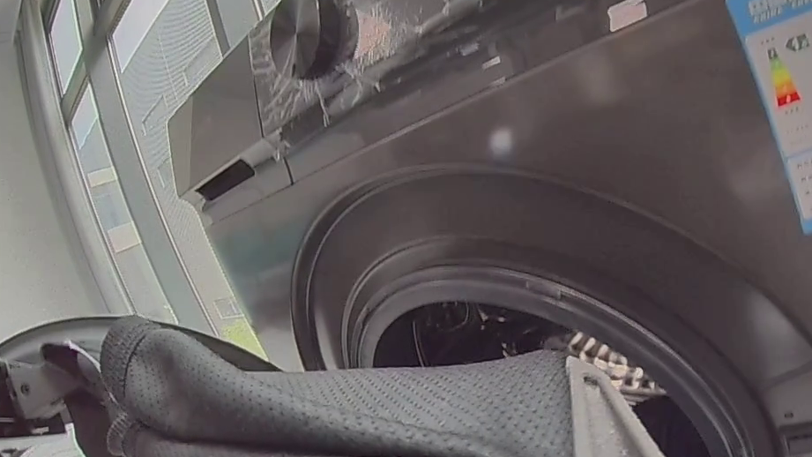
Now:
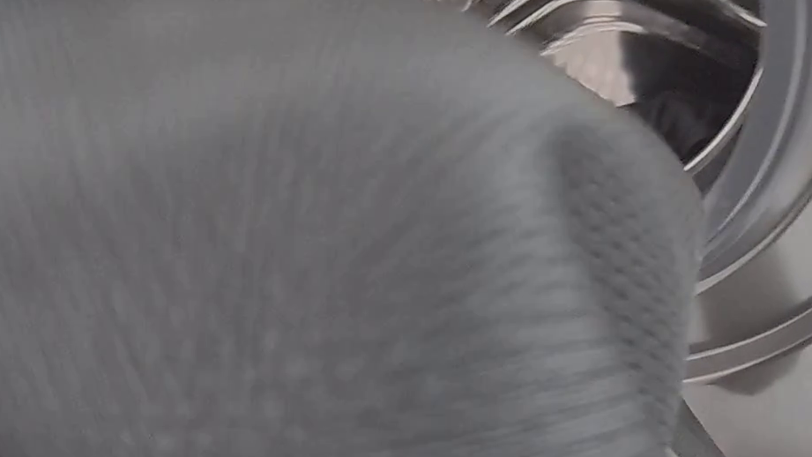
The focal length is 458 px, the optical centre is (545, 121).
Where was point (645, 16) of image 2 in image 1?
hidden
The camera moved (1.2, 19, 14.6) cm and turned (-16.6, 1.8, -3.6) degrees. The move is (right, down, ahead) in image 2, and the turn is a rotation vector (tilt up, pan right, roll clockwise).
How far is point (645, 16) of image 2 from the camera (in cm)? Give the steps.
Same point in image 1: hidden, so can't triangulate
Depth: about 44.7 cm
